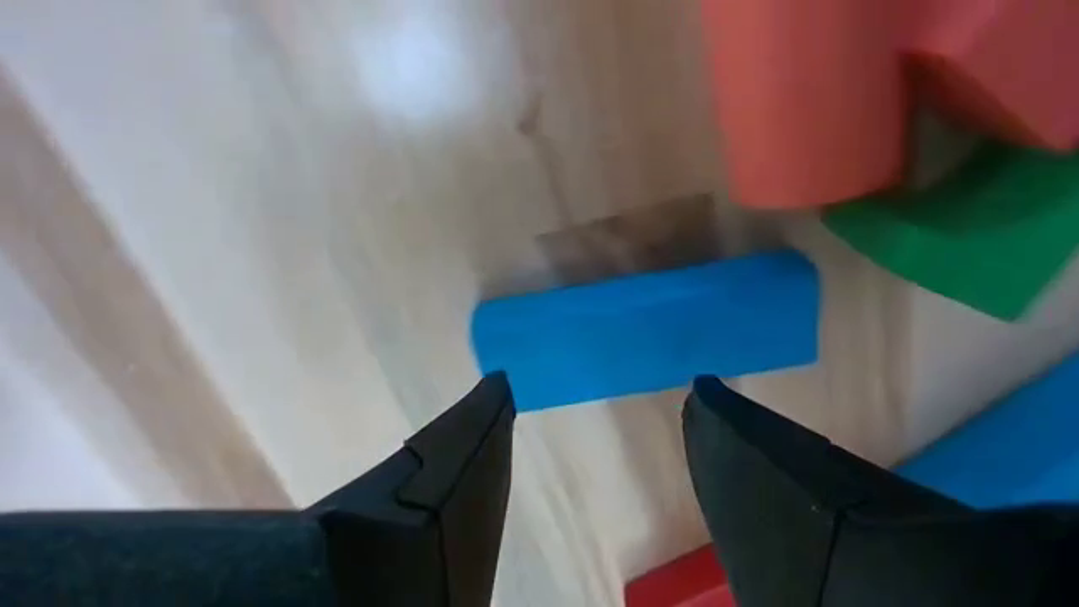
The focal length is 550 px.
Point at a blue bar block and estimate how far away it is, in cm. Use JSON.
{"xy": [624, 336], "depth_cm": 11.8}
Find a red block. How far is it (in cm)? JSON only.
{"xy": [687, 582], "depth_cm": 16.6}
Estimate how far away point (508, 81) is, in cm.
10.7
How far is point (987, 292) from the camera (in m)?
0.098
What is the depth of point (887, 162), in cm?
9.1
